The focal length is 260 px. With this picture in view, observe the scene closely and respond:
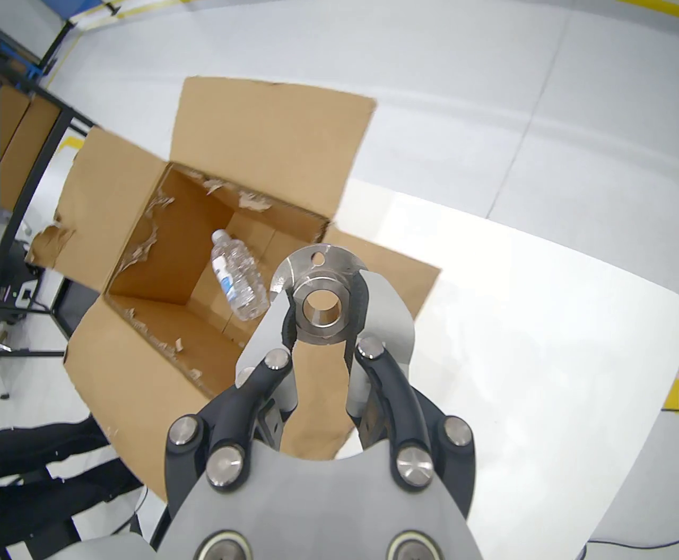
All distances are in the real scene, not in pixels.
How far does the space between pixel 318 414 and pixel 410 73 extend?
146.4cm

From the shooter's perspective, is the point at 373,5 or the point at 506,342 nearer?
the point at 506,342

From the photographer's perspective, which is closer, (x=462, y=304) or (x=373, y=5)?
(x=462, y=304)

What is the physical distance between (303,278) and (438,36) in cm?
165.4

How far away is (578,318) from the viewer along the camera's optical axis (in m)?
0.307

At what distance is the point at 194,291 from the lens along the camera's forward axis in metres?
0.526

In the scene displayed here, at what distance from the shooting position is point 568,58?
924 millimetres

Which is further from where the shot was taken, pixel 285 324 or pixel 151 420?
pixel 151 420

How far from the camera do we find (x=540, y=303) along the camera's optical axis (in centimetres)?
32.5

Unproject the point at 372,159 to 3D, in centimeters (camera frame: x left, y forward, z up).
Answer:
(-18.2, 110.0, 52.1)

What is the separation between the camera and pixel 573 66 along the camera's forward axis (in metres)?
0.911

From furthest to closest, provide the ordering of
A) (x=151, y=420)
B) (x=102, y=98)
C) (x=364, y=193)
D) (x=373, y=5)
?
(x=102, y=98) > (x=373, y=5) > (x=364, y=193) > (x=151, y=420)

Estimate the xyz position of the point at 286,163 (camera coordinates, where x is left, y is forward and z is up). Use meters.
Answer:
(0.051, 0.288, 0.131)

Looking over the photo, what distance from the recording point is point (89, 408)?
0.326m

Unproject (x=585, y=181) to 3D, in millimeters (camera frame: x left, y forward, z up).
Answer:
(-884, 817, 344)

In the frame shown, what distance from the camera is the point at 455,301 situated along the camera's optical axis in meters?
0.361

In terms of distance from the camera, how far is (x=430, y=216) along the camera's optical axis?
39.5 cm

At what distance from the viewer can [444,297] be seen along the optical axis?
1.205 feet

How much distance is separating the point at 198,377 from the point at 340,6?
203.6 cm

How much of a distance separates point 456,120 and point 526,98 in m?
0.282

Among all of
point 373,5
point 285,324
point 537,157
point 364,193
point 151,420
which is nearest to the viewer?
point 285,324

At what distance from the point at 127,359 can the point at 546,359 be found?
0.536 m

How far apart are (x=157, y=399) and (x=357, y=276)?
0.314m
